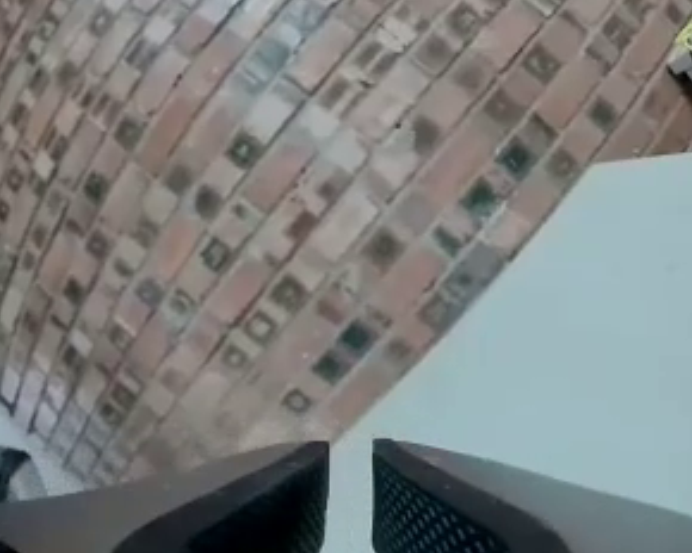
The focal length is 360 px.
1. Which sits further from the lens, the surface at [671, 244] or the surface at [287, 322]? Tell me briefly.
The surface at [287, 322] is deeper.
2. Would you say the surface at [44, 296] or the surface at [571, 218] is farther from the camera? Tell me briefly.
The surface at [44, 296] lies farther out.
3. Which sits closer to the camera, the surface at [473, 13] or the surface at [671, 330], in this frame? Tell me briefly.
the surface at [671, 330]
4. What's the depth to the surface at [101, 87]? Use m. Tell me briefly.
That's 0.569 m.
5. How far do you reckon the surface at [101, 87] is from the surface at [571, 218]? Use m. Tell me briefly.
~0.865 m
